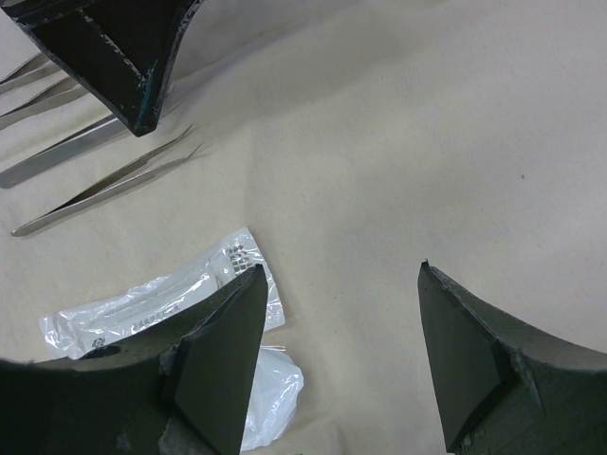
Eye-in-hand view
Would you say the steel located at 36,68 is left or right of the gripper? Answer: Left
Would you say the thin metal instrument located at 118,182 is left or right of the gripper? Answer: Left
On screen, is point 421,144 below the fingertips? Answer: No
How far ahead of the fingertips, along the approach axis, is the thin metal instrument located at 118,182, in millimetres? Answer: About 92 mm
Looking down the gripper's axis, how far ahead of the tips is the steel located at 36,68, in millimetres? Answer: About 155 mm
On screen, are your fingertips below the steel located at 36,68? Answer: Yes
